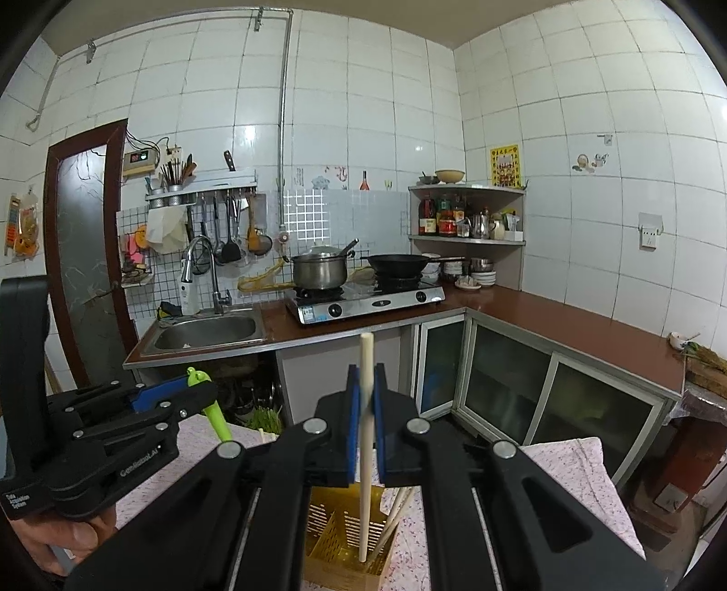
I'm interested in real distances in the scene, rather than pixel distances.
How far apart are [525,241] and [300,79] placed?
168.7 cm

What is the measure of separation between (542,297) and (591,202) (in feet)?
2.141

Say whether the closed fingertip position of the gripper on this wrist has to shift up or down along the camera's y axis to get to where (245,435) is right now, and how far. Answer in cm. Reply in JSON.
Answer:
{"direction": "down", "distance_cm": 25.4}

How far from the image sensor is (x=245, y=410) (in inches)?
50.96

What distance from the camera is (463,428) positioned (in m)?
1.428

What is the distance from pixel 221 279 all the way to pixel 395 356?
0.941m

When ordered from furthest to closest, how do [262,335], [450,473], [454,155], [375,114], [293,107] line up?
1. [454,155]
2. [375,114]
3. [293,107]
4. [262,335]
5. [450,473]

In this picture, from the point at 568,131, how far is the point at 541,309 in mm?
1047

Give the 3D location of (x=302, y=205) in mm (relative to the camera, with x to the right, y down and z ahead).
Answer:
(-337, -508, 1442)

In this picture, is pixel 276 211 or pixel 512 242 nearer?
pixel 276 211

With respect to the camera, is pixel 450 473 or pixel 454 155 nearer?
pixel 450 473

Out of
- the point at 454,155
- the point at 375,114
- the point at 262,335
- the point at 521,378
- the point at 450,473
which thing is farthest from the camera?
the point at 454,155

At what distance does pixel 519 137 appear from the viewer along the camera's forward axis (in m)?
1.368

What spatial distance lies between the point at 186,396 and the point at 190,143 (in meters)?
1.512

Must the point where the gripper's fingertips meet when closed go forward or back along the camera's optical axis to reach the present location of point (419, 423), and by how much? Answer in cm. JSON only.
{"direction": "back", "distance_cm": 5.7}

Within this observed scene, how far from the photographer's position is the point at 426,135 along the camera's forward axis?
1.673m

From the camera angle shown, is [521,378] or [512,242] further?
[512,242]

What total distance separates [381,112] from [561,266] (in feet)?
4.736

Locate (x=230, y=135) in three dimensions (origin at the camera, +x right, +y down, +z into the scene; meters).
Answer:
(-0.712, -0.866, 1.176)

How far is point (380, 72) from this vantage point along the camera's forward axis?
141.6 cm

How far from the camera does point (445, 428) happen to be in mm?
69

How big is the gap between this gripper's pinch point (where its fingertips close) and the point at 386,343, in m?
1.138

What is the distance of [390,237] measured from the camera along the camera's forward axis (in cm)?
172.9

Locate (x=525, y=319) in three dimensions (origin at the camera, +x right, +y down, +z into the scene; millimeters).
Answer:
(734, 95, 1121)

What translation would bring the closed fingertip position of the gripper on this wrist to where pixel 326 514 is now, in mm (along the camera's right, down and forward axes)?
(-47, 221, 129)

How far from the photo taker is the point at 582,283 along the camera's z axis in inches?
46.94

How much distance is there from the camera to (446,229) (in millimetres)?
1609
